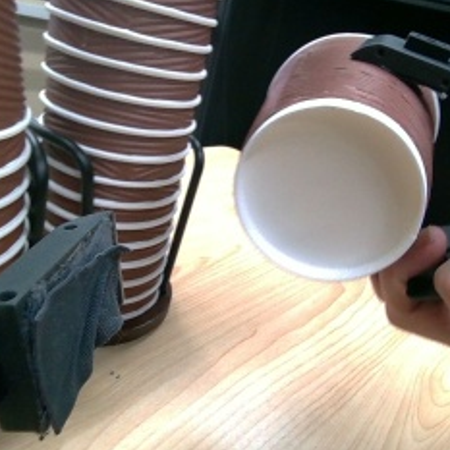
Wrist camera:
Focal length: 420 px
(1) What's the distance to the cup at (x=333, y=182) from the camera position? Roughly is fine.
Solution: 13 centimeters
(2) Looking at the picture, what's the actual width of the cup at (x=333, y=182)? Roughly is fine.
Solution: 6 centimeters
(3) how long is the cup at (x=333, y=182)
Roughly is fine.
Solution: 8 centimeters
